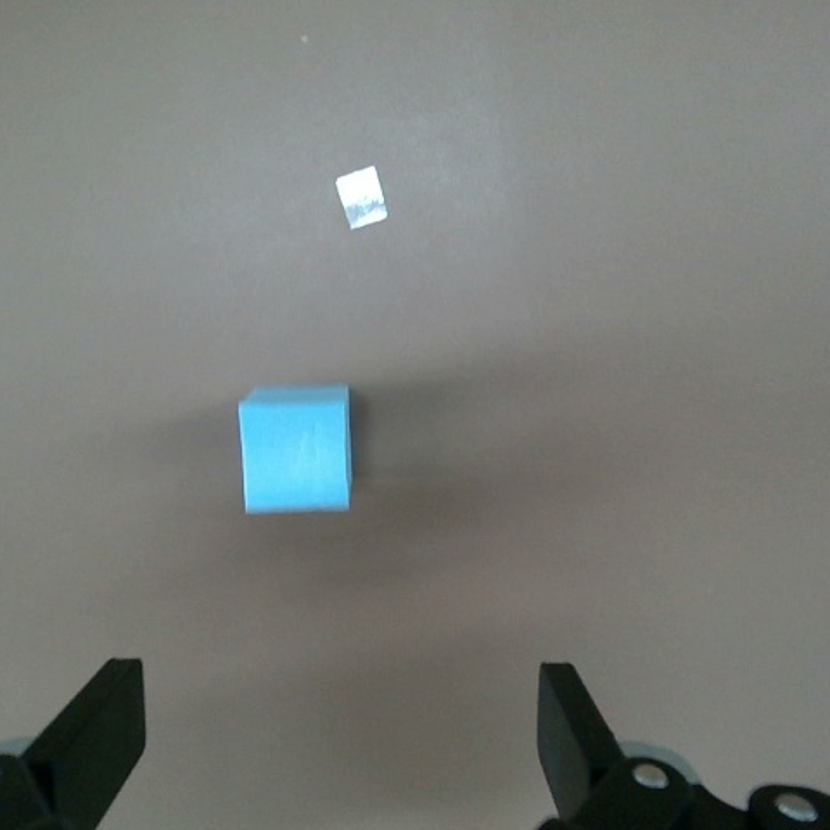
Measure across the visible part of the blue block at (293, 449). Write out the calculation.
True span: about 6.3 cm
Opposite edges: (240, 451), (351, 448)
Apparent span = sqrt((351 - 240)^2 + (451 - 448)^2) = 111 px
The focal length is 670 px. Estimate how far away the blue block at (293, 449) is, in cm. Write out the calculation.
Depth = focal length * true span / apparent span = 670 * 6.3 / 111 = 38.0 cm
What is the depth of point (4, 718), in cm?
47.4
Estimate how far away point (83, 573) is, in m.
0.451
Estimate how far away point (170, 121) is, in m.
0.388
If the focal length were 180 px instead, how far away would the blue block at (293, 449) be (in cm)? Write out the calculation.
Depth = focal length * true span / apparent span = 180 * 6.3 / 111 = 10.2 cm
